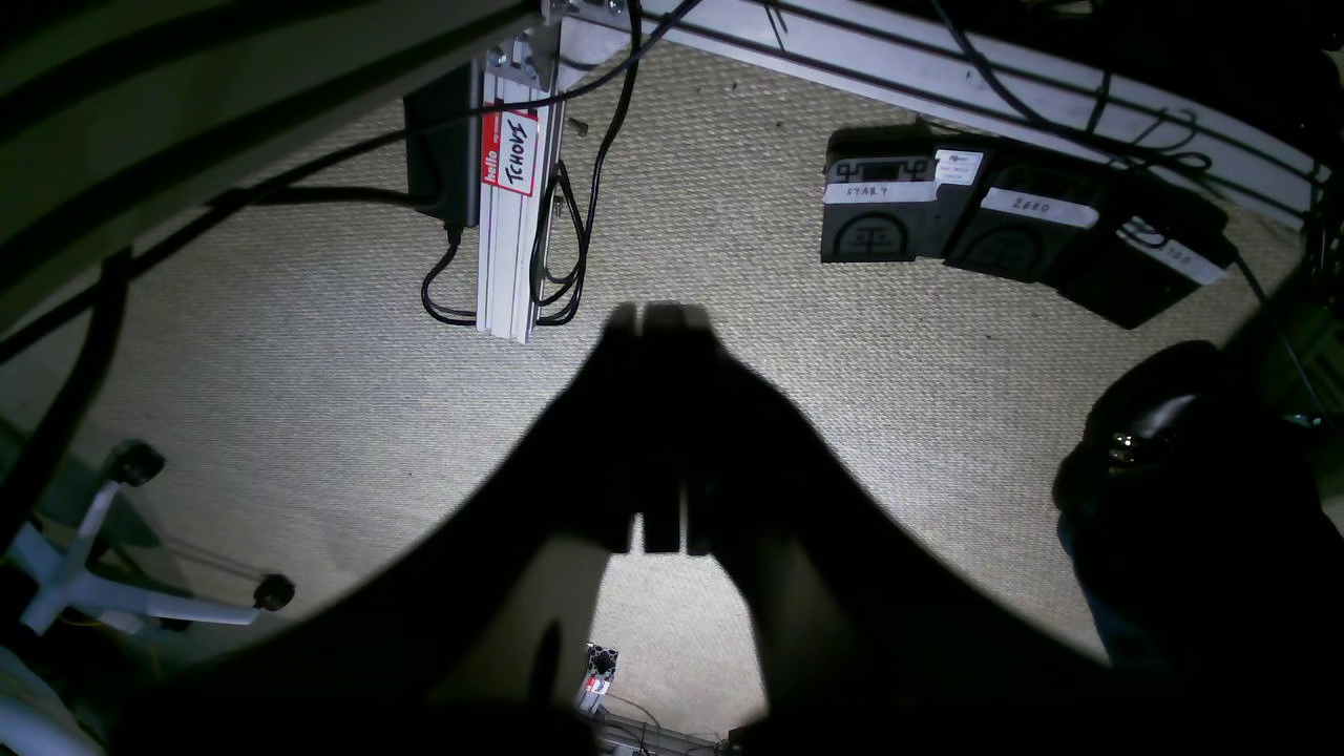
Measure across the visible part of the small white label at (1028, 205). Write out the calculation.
Actual size: about 10.1 cm
Edge pixels: (985, 196), (1097, 219)
Size in pixels = sqrt((1097 - 985)^2 + (219 - 196)^2) = 114 px
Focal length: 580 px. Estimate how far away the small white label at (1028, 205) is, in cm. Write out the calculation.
Depth = focal length * actual size / size in pixels = 580 * 10.1 / 114 = 51.4 cm
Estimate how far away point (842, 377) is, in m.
0.708
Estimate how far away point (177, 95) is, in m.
0.163
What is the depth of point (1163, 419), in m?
0.608
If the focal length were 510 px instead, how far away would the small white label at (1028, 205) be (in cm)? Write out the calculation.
Depth = focal length * actual size / size in pixels = 510 * 10.1 / 114 = 45.2 cm
